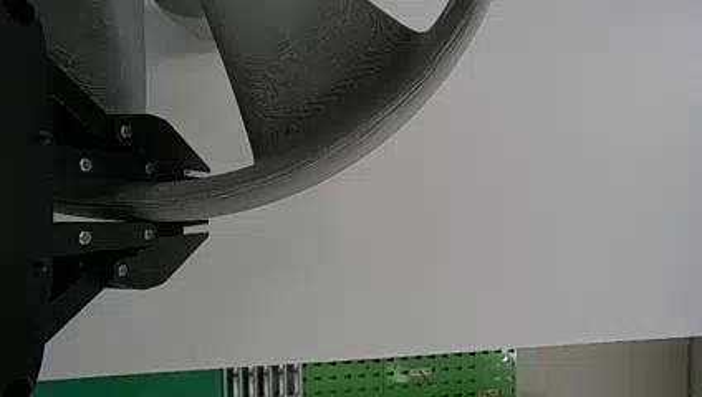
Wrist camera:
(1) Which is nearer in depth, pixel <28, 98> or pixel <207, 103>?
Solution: Pixel <28, 98>.
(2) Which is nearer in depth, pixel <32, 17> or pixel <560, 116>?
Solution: Pixel <32, 17>.
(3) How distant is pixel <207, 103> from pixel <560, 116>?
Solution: 312 mm.
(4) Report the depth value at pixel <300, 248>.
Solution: 301 mm.
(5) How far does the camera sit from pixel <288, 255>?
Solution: 300 mm.
